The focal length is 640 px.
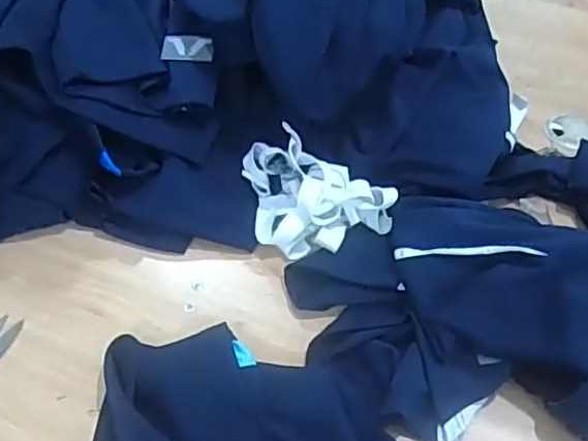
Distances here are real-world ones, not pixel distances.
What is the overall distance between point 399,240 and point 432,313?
0.289 ft

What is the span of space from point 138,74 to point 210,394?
12.98 inches

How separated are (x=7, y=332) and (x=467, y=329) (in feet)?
1.306

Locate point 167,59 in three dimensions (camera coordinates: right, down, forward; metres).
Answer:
(-0.126, -0.161, 0.650)

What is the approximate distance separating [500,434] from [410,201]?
0.773 ft

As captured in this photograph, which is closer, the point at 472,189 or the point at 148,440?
the point at 148,440

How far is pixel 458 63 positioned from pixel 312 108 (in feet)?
0.577

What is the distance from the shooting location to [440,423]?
49.4 centimetres

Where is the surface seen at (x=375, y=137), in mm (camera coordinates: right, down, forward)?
(83, -83, 644)

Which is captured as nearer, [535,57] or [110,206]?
[110,206]

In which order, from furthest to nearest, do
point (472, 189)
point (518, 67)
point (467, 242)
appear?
point (518, 67) > point (472, 189) > point (467, 242)

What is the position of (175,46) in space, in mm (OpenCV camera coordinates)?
(-118, -172, 646)

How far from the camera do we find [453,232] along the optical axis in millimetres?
567

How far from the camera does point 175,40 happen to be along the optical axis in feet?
2.125

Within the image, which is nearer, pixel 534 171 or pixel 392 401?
pixel 392 401

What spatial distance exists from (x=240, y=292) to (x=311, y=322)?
7.8cm

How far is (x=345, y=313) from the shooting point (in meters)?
0.569

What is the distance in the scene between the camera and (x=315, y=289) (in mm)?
587

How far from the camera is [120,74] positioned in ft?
2.094

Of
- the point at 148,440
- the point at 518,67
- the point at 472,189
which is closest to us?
the point at 148,440

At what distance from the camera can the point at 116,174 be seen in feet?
2.050

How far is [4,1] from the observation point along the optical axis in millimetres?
624

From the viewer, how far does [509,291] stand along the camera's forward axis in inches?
20.46
